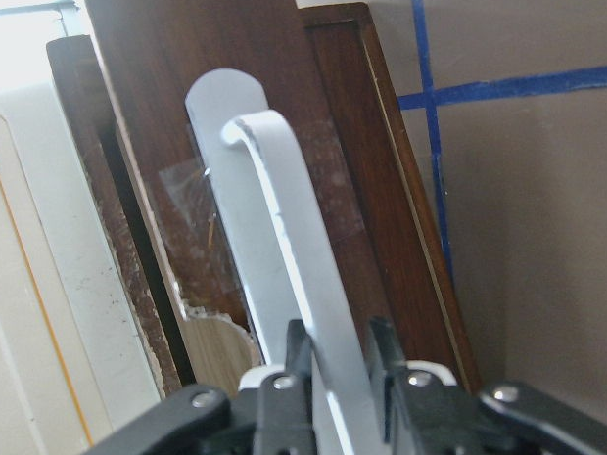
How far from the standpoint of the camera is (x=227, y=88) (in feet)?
0.531

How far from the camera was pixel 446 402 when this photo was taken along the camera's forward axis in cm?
10.0

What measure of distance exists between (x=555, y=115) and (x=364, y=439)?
17.7 cm

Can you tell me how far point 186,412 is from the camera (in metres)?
0.099

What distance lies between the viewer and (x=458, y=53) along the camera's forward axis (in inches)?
10.20

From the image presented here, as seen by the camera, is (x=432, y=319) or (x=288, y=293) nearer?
(x=288, y=293)

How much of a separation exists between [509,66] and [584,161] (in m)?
0.062

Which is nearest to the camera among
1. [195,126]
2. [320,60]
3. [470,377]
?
[195,126]

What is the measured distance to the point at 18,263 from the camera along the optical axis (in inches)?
9.17

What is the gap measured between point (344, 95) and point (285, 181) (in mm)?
181

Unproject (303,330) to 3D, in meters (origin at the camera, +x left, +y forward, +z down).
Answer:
(0.000, 0.142, 0.032)

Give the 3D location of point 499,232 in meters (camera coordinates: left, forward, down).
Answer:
(-0.118, 0.274, 0.003)

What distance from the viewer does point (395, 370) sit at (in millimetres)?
118

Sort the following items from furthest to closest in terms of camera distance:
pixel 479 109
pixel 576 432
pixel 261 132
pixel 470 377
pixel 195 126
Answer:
pixel 470 377 > pixel 479 109 > pixel 195 126 > pixel 261 132 > pixel 576 432

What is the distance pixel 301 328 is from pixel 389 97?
8.40 inches

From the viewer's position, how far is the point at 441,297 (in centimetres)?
31.6

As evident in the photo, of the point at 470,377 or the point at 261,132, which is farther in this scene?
the point at 470,377

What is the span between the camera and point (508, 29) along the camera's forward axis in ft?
0.745

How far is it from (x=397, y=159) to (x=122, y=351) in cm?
20.7

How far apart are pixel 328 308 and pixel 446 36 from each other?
0.649 feet

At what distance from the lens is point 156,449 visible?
0.087 metres

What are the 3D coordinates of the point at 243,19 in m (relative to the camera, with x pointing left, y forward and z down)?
(0.023, 0.177, -0.081)

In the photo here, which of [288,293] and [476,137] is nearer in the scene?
[288,293]
